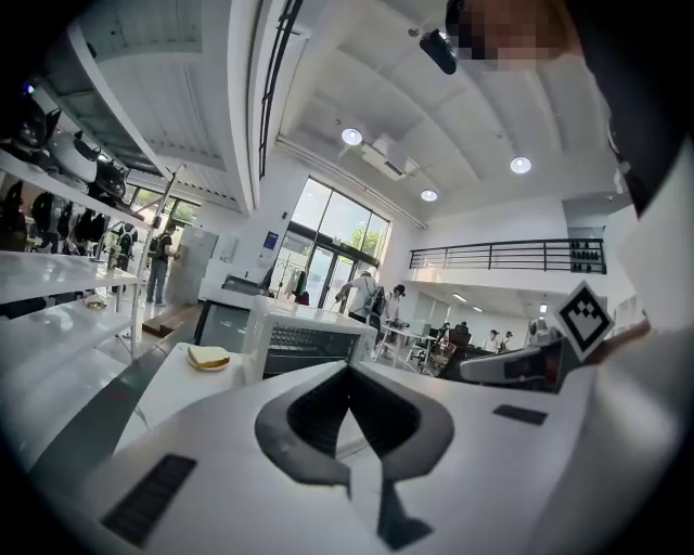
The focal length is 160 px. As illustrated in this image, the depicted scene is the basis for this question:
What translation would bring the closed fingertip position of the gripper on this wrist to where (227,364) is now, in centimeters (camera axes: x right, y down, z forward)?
(-42.9, 24.7, 36.3)

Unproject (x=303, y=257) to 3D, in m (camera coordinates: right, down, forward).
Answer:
(-1.177, -0.654, 4.475)

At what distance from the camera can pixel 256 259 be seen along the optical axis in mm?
3824

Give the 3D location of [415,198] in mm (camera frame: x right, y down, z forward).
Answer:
(2675, -3108, 5541)

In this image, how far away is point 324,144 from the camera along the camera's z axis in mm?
4012

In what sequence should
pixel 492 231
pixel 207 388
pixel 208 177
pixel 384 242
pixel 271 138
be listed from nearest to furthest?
1. pixel 207 388
2. pixel 208 177
3. pixel 271 138
4. pixel 492 231
5. pixel 384 242

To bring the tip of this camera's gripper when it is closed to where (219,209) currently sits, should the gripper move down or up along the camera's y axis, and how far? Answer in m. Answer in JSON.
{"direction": "up", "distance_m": 1.830}

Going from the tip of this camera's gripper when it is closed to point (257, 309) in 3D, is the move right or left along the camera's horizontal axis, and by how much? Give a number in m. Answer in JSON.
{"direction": "left", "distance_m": 0.278}

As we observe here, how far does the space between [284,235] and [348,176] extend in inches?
102.68

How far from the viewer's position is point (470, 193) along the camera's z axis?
4.16 m

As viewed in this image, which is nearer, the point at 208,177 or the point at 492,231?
the point at 208,177

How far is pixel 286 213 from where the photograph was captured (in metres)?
4.12

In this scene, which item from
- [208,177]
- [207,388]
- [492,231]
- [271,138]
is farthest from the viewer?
[492,231]

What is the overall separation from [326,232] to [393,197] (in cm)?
259.5

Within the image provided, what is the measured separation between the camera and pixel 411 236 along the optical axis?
586.8 centimetres

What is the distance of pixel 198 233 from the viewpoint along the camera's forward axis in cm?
288.1

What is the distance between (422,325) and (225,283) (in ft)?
14.28

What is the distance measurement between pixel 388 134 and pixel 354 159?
1360 millimetres

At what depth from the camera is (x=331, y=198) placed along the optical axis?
481.0cm

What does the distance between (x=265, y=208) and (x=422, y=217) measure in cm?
544.2

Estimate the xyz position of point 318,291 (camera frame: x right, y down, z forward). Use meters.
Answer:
(-0.802, 0.308, 4.833)

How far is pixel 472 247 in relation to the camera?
13.455 ft

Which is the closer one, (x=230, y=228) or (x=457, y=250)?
(x=230, y=228)

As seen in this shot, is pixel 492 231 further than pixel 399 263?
No

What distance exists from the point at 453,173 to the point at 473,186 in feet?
3.00

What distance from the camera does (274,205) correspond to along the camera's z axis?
12.972ft

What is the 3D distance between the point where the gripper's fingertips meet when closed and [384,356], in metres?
3.69
